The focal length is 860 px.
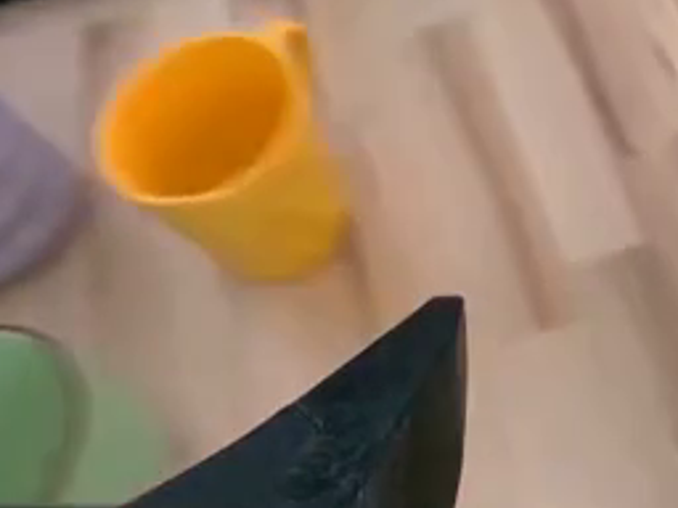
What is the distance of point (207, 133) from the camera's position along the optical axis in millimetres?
429

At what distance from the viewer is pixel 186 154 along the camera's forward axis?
0.428 meters

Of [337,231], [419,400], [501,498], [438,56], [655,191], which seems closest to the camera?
[419,400]

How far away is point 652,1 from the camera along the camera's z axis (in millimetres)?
458

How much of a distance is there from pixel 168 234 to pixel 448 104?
164 mm

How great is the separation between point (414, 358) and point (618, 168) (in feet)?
1.192

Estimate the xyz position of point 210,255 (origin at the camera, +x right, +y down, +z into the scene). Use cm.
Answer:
(-5.8, 0.0, 43.1)

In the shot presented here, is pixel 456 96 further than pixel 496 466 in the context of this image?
Yes

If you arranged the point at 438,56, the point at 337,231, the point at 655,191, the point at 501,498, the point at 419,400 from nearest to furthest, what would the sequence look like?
the point at 419,400 → the point at 501,498 → the point at 655,191 → the point at 337,231 → the point at 438,56

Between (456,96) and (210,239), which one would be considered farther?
(456,96)

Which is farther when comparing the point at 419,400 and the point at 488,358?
the point at 488,358

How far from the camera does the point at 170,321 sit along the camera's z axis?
459mm

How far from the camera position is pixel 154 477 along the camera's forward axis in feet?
1.263

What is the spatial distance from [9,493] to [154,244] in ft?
0.461

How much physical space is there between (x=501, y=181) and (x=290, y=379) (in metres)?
0.142

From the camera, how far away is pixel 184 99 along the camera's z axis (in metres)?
0.418

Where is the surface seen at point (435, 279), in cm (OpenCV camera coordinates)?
(4.8, 1.2, 42.3)

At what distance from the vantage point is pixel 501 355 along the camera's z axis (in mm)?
395

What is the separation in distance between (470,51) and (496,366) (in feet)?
0.621

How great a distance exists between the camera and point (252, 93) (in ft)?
1.361

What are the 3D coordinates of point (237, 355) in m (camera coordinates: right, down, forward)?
(-0.046, 0.048, 0.439)

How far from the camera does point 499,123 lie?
0.453 meters

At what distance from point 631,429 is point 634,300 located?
0.200 ft
